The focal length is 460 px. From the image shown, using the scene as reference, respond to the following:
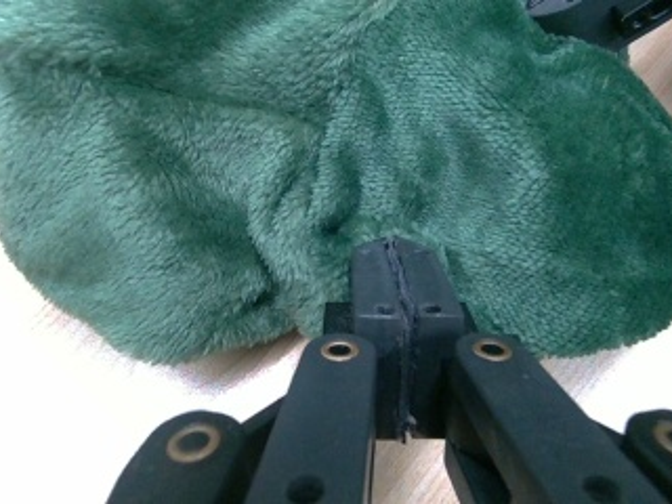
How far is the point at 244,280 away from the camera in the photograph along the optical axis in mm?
111

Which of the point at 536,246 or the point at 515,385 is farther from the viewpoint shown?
the point at 536,246

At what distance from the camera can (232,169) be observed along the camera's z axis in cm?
11.2

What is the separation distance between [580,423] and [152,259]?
88mm

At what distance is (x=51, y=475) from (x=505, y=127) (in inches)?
5.33

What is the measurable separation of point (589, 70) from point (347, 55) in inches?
2.39

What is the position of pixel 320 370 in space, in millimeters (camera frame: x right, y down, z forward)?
(-2, 16, 63)

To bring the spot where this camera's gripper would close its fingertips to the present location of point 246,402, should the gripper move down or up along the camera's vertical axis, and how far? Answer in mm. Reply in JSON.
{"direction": "down", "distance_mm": 31}

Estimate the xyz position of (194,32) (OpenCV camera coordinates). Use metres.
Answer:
(-0.033, -0.051, 0.106)

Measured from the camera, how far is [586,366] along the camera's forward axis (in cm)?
12.7

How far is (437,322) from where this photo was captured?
0.237 feet

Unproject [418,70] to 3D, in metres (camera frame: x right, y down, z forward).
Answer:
(0.020, -0.045, 0.112)

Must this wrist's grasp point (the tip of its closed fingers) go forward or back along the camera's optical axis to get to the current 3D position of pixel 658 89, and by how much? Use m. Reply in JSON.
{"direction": "forward", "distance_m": 0.057}

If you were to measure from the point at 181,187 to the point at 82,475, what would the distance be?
0.235 ft

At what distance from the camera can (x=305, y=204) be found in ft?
0.36

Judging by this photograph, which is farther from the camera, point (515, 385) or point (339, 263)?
point (339, 263)

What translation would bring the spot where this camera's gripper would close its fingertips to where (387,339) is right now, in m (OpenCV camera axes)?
(-0.003, 0.006, -0.040)

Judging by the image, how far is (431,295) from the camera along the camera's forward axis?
0.08 m

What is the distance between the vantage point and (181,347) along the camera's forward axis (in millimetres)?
107

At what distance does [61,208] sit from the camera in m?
0.10

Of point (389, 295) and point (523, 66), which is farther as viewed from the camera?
point (523, 66)

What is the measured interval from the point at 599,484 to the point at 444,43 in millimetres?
99

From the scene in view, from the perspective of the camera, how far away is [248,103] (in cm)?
11.2

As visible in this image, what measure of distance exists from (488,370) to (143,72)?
95 mm

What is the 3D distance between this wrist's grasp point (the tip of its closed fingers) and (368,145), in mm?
35
